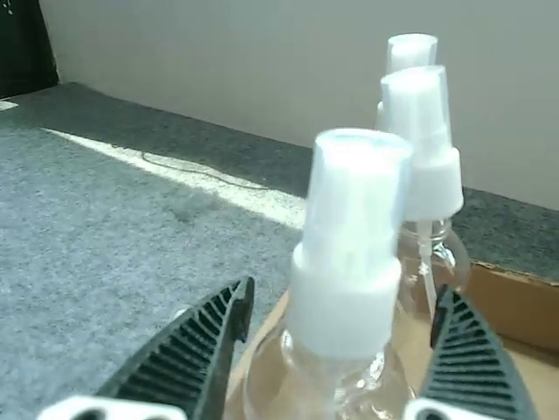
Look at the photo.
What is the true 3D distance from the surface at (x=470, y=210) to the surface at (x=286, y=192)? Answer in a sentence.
The 3D distance between the surface at (x=470, y=210) and the surface at (x=286, y=192) comes to 15.5 cm.

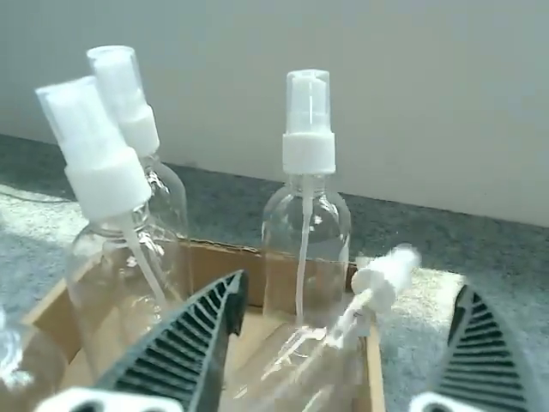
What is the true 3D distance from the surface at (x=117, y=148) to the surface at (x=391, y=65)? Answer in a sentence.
The 3D distance between the surface at (x=117, y=148) and the surface at (x=391, y=65) comes to 26.1 cm.

